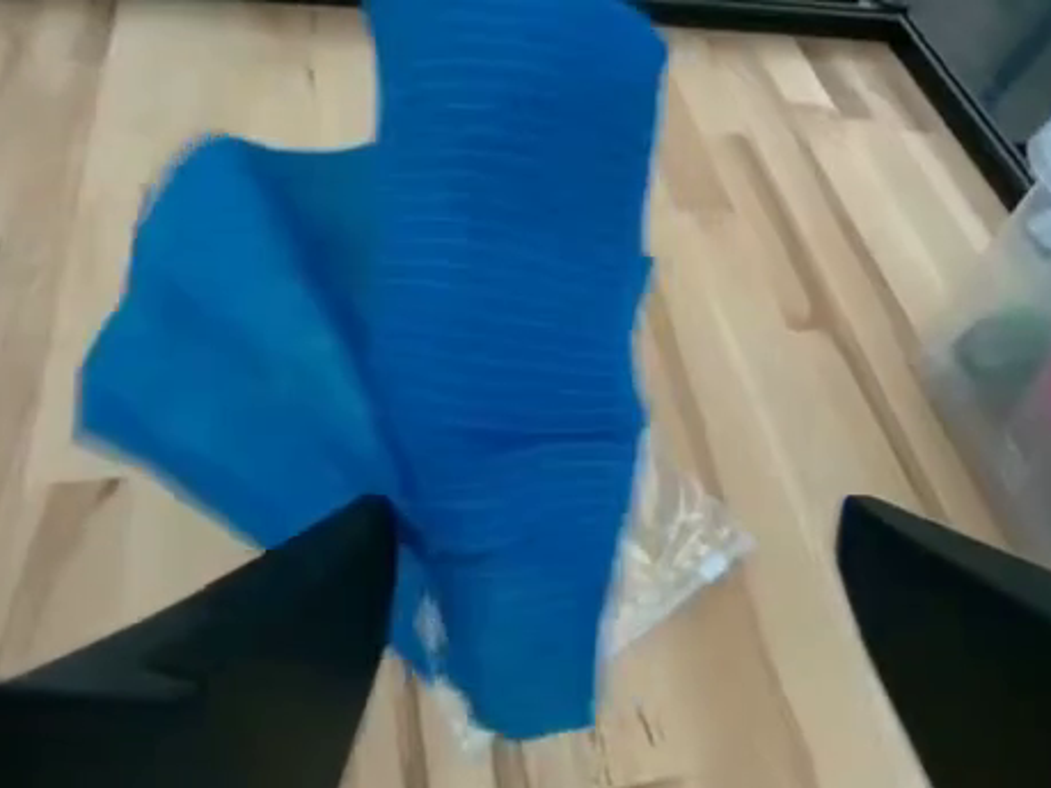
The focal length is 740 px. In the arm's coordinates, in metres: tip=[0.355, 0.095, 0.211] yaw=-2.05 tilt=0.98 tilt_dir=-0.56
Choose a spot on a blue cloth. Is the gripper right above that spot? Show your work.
Blue cloth: at (454, 335)
Going straight down, the gripper lands at: (514, 773)
Gap right in the picture ≈ -0.027 m
Gap up in the picture ≈ 0.020 m
Picture right, in the arm's axes = (cos(yaw), sin(yaw)) = (cos(-2.05), sin(-2.05)) = (-0.461, -0.887)
Picture up, in the arm's axes = (-sin(yaw), cos(yaw)) = (0.887, -0.461)
Move = gap right × picture right + gap up × picture up = -0.027 × (-0.461, -0.887) + 0.020 × (0.887, -0.461) = (0.030, 0.015) m
Goal = tip + move = (0.355, 0.095) + (0.030, 0.015) = (0.385, 0.110) m
Length of the move = √(0.030² + 0.015²) = 0.034 m
Lined up (within 0.02 m)? 0.034 ≥ 0.02, so no
